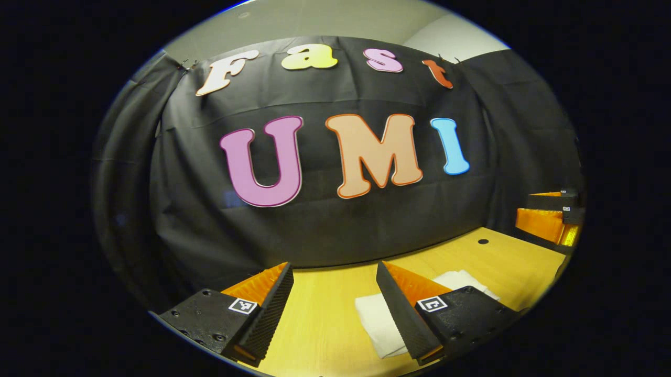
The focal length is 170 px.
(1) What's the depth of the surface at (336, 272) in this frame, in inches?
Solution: The surface at (336, 272) sits about 22.7 in away.
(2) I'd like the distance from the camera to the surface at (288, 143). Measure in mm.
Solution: About 492 mm.
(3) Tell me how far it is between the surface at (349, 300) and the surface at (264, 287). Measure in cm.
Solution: They're about 42.8 cm apart.
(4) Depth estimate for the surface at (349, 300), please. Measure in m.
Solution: Somewhere near 0.397 m.
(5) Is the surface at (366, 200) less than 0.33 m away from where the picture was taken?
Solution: No
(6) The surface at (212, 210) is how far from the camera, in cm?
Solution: Estimated at 49.7 cm.
